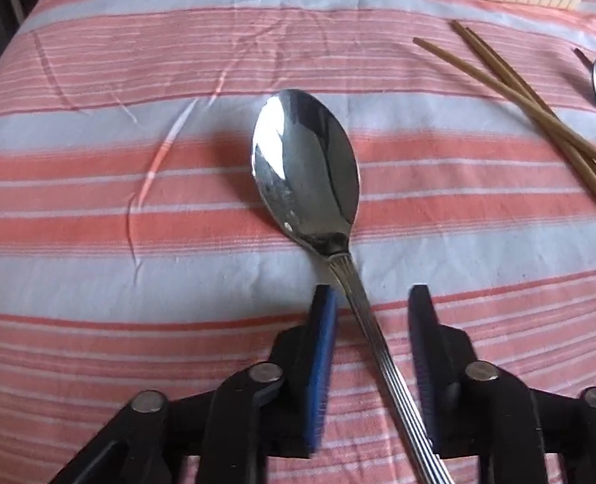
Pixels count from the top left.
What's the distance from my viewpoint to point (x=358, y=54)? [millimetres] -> 196 mm.
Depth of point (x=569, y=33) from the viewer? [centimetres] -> 23.7 cm.
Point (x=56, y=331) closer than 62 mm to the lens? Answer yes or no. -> No.
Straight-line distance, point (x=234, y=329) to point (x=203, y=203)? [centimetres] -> 5.1 cm.
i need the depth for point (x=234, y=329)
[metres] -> 0.130 m.
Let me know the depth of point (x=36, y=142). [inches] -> 6.3 in.
